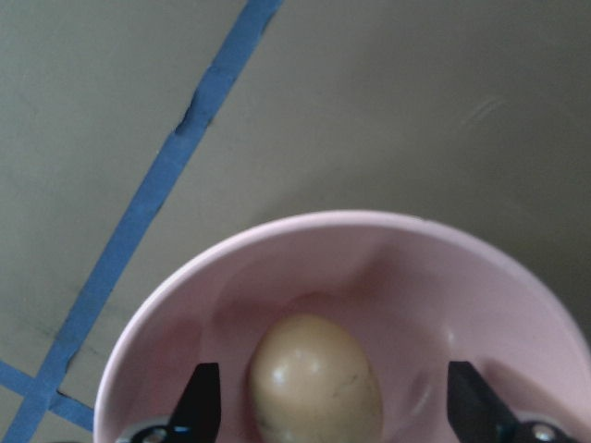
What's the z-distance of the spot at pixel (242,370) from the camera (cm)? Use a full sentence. Looking through the camera, the spot at pixel (242,370) is about 15.8 cm away.
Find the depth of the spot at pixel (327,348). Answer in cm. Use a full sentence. The image puts the spot at pixel (327,348) at a depth of 13.4 cm.
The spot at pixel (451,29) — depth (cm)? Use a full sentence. The camera sees the spot at pixel (451,29) at a depth of 14.1 cm.
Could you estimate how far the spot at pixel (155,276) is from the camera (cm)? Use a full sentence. The estimated depth of the spot at pixel (155,276) from the camera is 16.1 cm.
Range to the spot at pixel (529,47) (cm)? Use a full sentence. The camera sees the spot at pixel (529,47) at a depth of 14.1 cm.
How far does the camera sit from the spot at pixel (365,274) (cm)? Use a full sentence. The camera sees the spot at pixel (365,274) at a depth of 14.2 cm.
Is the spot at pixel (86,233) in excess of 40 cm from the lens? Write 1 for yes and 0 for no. 0
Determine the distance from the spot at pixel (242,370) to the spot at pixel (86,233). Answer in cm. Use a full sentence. The straight-line distance between the spot at pixel (242,370) and the spot at pixel (86,233) is 7.7 cm.
